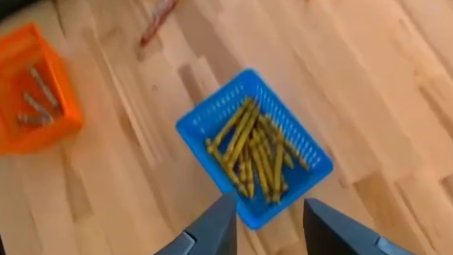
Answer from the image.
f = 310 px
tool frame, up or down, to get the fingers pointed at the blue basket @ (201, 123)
Down.
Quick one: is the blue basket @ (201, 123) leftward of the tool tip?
Yes.
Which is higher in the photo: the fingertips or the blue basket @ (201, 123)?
The blue basket @ (201, 123).
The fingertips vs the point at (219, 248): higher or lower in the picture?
Higher.
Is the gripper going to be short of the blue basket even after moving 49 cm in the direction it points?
No.
